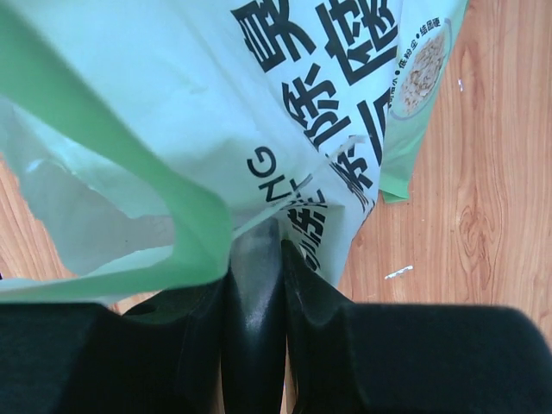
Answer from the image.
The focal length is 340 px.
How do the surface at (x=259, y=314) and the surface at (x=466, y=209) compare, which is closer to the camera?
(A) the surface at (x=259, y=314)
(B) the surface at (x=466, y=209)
A
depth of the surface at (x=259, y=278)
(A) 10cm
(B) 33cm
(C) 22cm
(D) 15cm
A
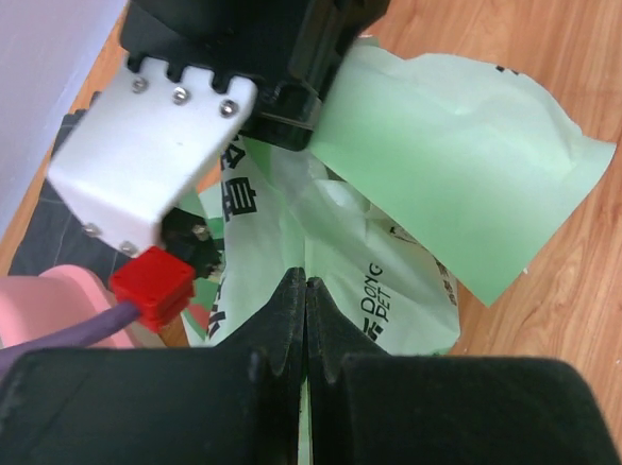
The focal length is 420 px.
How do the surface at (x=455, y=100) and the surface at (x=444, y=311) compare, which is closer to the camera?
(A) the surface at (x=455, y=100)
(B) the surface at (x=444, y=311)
A
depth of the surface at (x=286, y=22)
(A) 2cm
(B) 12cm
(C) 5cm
B
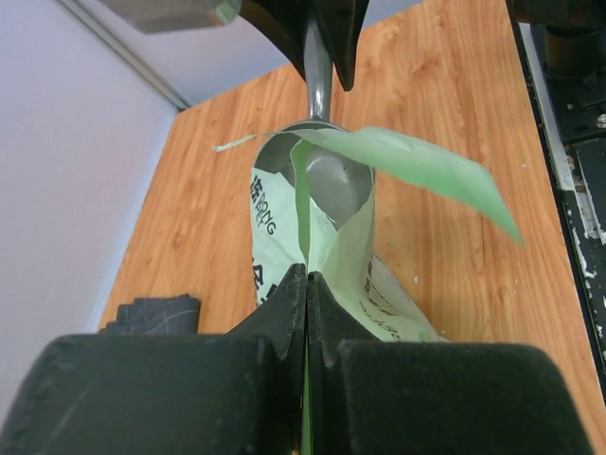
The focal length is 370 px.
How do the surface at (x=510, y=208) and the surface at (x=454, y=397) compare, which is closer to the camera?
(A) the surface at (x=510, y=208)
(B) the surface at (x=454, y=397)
B
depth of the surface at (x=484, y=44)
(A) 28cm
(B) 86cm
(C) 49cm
C
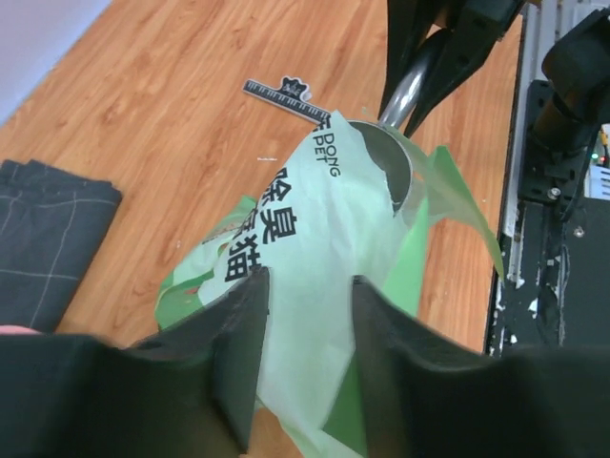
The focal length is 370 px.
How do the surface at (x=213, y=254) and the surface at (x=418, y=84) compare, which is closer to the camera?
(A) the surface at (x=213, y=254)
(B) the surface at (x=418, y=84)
B
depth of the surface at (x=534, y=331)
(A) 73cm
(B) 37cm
B
